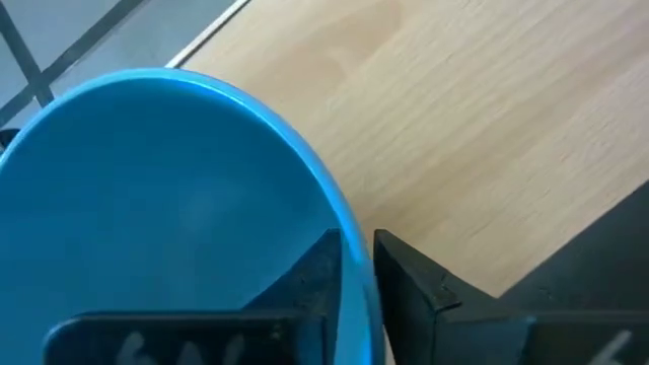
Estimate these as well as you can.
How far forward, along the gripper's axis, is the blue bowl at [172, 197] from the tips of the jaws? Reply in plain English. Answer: In the pointing direction, the distance still to close between the jaws and the blue bowl at [172, 197] is 4 centimetres.
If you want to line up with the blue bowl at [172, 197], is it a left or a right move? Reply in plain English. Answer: From the hand's current position, the blue bowl at [172, 197] is to the left.
